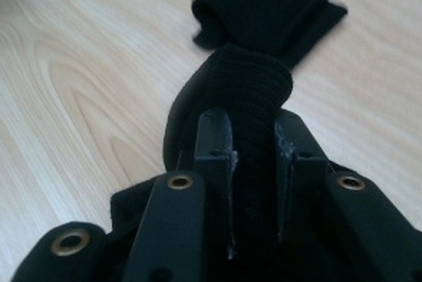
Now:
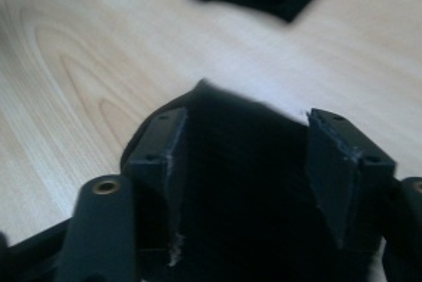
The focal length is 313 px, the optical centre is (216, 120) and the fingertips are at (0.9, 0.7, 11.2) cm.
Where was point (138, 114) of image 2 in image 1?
[147, 154]
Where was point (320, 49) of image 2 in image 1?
[311, 103]
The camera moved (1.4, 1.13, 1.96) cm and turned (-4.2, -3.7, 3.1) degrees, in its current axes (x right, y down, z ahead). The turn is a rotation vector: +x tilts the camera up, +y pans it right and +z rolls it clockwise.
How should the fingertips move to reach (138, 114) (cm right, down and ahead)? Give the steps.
Match in image 1: (147, 154)
Lens distortion: small
With the camera's turn undone = (147, 154) rotated by (4.2, 3.7, -3.1) degrees = (170, 134)
Disparity in x = 170 - 138 = 32 px
Pixels from centre = 170 - 216 = -46 px
Depth = (focal length * move right - pixels from centre * move ahead) / disparity = (313 * 1.4 - (-46) * 1.96) / 32 = (438.2 - (-90.16)) / 32 = 528.36 / 32 = 16.5 cm
Right of the camera = (x - centre x) * depth / focal length = (138 - 216) * 16.5 / 313 = -4.1 cm
Down from the camera = (y - centre y) * depth / focal length = (114 - 120) * 16.5 / 313 = -0.3 cm
Offset = (right, down, depth) - fingertips = (-4.1, -0.3, 16.5) - (0.9, 0.7, 11.2) = (-5.0, -1.0, 5.3) cm
Would closing now pinch that exact spot? no
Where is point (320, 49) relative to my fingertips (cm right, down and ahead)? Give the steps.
Match in image 1: (311, 103)
Lens distortion: small
With the camera's turn undone = (311, 103) rotated by (4.2, 3.7, -3.1) degrees = (333, 73)
Disparity in y = 73 - 49 = 24 px
Pixels from centre = 73 - 120 = -47 px
Depth = (focal length * move down - pixels from centre * move ahead) / disparity = (313 * 1.13 - (-47) * 1.96) / 24 = (353.69 - (-92.12)) / 24 = 445.81 / 24 = 18.6 cm
Right of the camera = (x - centre x) * depth / focal length = (320 - 216) * 18.6 / 313 = 6.2 cm
Down from the camera = (y - centre y) * depth / focal length = (49 - 120) * 18.6 / 313 = -4.2 cm
Offset = (right, down, depth) - fingertips = (6.2, -4.2, 18.6) - (0.9, 0.7, 11.2) = (5.3, -4.9, 7.4) cm
Would closing now pinch that exact spot? no
